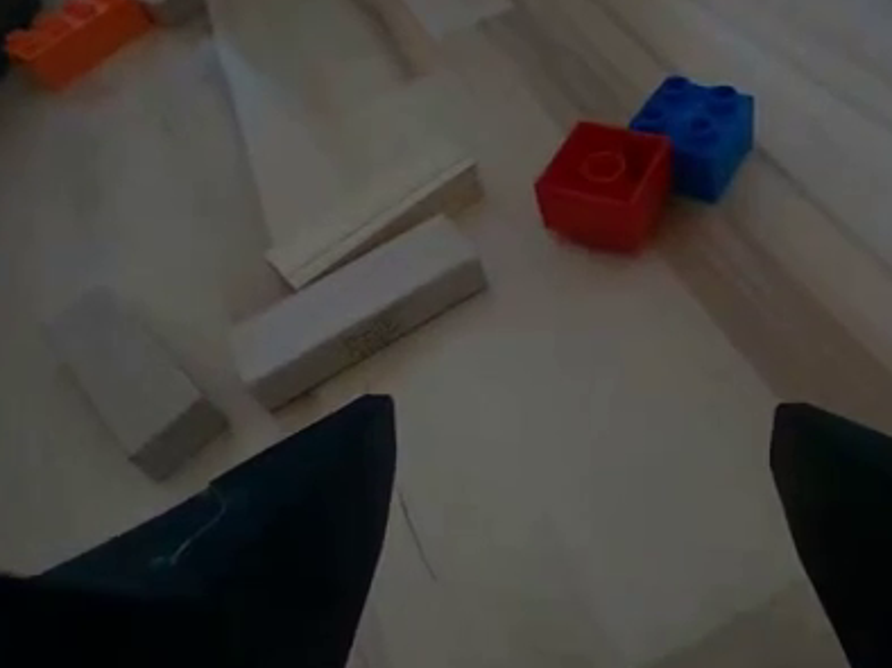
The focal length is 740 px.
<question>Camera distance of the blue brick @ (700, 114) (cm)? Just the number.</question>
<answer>23.0</answer>
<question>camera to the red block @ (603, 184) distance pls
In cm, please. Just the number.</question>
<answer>21.9</answer>
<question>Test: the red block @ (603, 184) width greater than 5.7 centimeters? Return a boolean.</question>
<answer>False</answer>
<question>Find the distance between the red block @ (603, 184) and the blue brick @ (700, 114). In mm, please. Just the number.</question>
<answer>41</answer>
